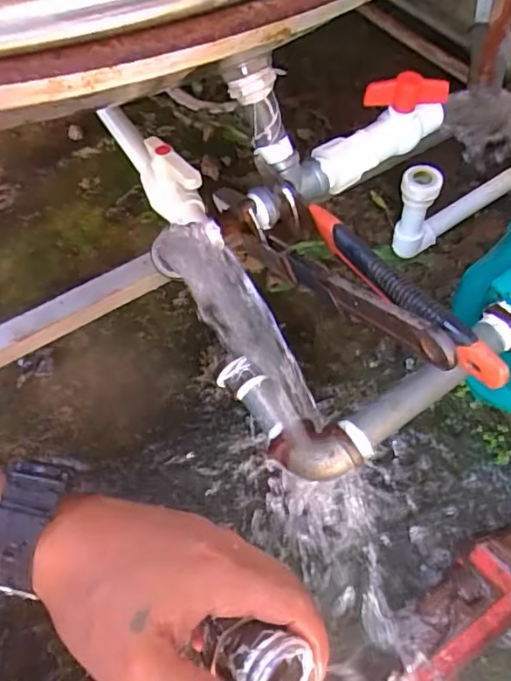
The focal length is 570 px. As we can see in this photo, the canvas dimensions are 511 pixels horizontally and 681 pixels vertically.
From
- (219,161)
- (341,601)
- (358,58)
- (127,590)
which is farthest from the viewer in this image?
(358,58)

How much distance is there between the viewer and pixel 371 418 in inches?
14.86

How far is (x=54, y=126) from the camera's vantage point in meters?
0.896

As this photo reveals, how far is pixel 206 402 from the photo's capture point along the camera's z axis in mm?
631

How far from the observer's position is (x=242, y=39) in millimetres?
298

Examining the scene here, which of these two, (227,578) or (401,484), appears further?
(401,484)

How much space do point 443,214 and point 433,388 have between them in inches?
15.56

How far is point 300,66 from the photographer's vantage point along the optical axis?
3.068 ft

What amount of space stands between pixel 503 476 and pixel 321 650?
0.346 m

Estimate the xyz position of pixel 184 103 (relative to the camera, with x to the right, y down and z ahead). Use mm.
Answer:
(-112, -375, 893)

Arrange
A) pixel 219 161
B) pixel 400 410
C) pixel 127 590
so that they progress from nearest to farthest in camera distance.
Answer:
1. pixel 127 590
2. pixel 400 410
3. pixel 219 161

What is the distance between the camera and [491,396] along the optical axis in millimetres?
470

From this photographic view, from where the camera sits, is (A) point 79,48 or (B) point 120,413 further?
(B) point 120,413

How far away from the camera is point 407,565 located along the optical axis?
534 millimetres

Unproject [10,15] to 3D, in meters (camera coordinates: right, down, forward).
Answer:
(-0.114, -0.151, 0.262)

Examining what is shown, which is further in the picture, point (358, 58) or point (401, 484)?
point (358, 58)

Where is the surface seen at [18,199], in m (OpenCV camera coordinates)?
(-0.348, -0.207, 0.831)

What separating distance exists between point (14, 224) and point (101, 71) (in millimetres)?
612

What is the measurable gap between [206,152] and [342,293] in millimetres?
574

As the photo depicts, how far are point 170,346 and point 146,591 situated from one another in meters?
0.448

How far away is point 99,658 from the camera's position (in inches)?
9.73

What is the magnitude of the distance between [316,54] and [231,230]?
1.968ft

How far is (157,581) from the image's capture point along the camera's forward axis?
0.259 meters
